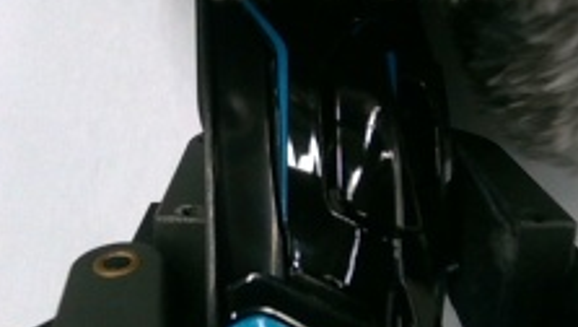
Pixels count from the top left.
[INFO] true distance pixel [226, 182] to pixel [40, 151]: 8 centimeters
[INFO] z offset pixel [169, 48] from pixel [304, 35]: 6 centimeters
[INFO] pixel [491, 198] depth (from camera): 7 centimeters
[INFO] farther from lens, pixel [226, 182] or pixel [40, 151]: pixel [40, 151]
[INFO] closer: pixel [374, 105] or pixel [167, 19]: pixel [374, 105]
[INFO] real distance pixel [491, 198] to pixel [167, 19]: 10 centimeters
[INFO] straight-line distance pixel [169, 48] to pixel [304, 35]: 7 centimeters
